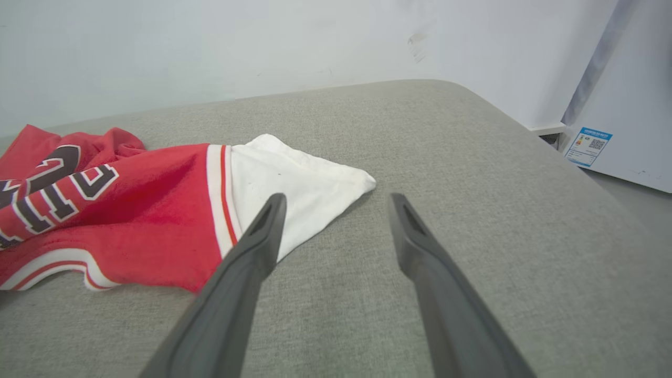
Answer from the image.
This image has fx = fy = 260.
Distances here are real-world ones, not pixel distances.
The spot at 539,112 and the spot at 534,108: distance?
25 mm
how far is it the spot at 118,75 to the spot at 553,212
752 mm
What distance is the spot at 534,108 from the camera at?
705 mm
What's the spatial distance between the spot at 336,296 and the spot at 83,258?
168 mm
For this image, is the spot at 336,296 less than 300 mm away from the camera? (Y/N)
Y
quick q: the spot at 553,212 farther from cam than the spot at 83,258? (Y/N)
Y
